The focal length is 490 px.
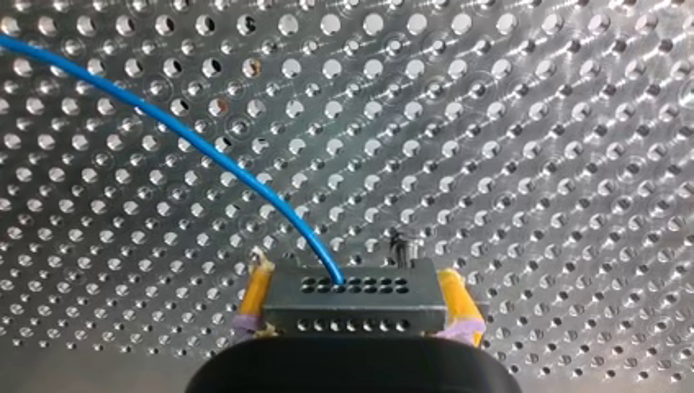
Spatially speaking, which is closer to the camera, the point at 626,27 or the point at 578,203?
the point at 626,27

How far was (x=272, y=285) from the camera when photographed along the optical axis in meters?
0.119

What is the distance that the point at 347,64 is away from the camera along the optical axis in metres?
0.237

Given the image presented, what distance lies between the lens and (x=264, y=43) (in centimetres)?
23.6

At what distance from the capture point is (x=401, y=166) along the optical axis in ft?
0.846

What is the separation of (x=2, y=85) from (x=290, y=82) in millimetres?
154

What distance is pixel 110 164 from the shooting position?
0.899 feet

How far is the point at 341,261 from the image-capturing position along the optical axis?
29.0 cm

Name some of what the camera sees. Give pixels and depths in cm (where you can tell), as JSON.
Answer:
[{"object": "blue cable", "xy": [203, 148]}, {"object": "grey connector block", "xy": [352, 287], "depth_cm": 11.7}]

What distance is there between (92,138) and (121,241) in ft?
0.213

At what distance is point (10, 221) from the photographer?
29.9cm

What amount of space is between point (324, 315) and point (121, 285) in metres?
0.248

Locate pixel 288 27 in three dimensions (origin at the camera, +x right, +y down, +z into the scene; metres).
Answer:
(-0.028, -0.086, 0.232)

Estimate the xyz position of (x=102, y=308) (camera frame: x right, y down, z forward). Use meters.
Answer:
(-0.162, 0.064, 0.324)

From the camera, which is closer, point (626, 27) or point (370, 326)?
point (370, 326)

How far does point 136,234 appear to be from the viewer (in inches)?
11.69

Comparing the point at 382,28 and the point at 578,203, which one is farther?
the point at 578,203

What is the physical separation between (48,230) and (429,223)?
0.754 ft
